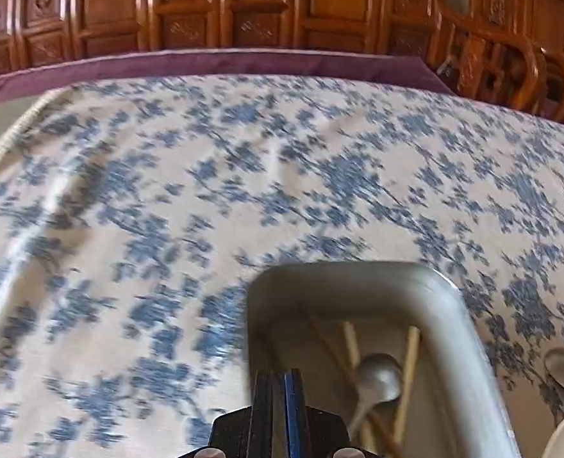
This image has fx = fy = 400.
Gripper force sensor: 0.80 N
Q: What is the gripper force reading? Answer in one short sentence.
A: The gripper force reading is 0.80 N.
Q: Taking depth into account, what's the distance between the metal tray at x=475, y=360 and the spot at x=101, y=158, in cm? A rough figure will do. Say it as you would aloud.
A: Thirty-nine centimetres
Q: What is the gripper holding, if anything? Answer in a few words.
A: Nothing
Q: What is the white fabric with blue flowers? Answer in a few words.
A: A tablecloth
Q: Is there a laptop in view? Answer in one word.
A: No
